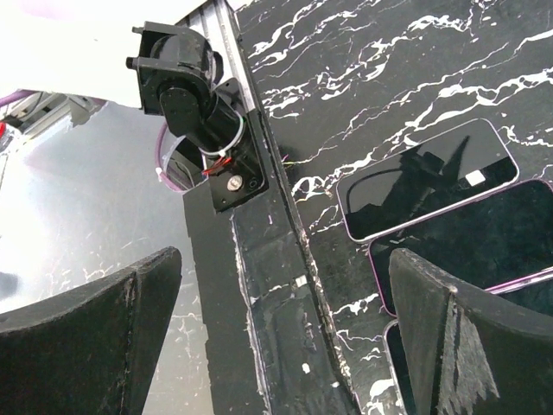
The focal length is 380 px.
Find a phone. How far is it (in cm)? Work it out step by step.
Position in the image: (459, 166)
Edges: (343, 214), (504, 147)
Size in the image = sqrt((504 - 343)**2 + (214 - 147)**2) = 174 px
Actual size ~ 14.7 cm
Distance = focal length * actual size / size in the image = 380 * 14.7 / 174 = 32.1 cm
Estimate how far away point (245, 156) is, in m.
0.44
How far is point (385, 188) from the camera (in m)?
0.34
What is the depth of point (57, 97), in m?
0.74
